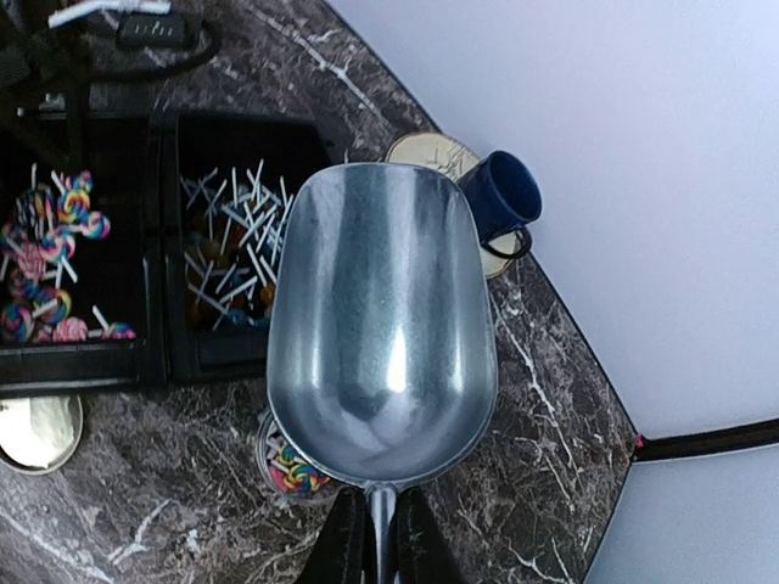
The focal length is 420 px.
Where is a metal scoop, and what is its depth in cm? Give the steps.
Pixel: (382, 365)
Endpoints: (268, 373), (496, 373)
Apparent span = 496 - 268 = 228 px
Real span ~ 5.7 cm
Depth = focal length * real span / apparent span = 420 * 5.7 / 228 = 10.5 cm
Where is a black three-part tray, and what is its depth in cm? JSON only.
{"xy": [130, 273], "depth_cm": 24.1}
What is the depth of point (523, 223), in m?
0.425
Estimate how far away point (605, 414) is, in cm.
57.1
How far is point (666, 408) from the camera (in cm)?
57.6
